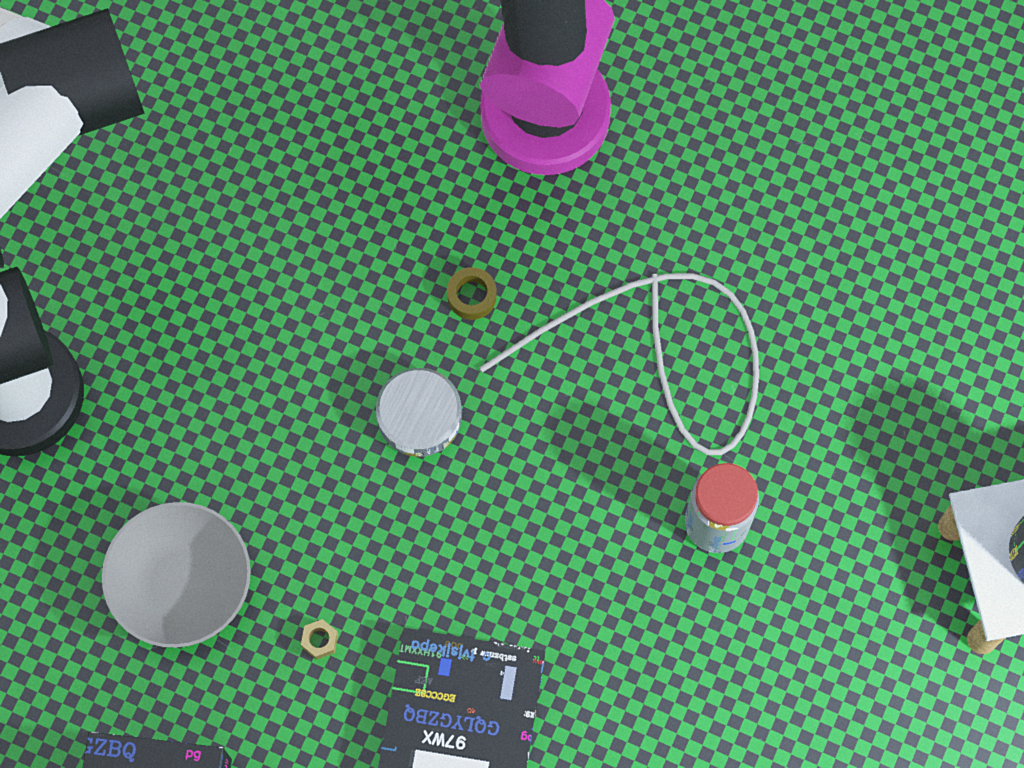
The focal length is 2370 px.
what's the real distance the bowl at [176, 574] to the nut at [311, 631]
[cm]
About 15 cm, straight-line.
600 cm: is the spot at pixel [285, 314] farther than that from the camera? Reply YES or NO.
NO.
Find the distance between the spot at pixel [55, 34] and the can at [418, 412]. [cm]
About 52 cm.
